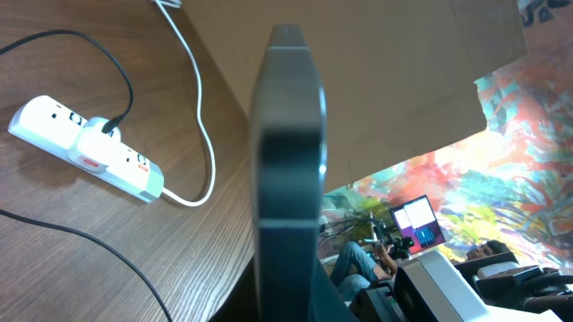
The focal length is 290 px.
(1) I'd like the distance from the camera to the point at (40,23). (in mm) Just the number.
Solution: 418
(2) I'd like the distance from the camera to the point at (492,154). (in mm) Just the number.
Solution: 2267
(3) I'd like the distance from the camera to the point at (182,40). (in mm) Just the number.
Solution: 758
(4) I'd like the distance from the camera to the point at (518,85). (in mm) Just the number.
Solution: 2074
(5) I'd like the distance from the camera to the point at (13,237). (in mm) Just the number.
Solution: 299
(6) I'd like the distance from the camera to the point at (138,165). (in mm) Just the number.
Solution: 448
(7) What's the depth of the point at (395,169) in this frame (mm)? Just the number.
Solution: 2408
(8) How far is it from the point at (395,169) over to the point at (182,40) (mm)? Just the number.
Solution: 2060
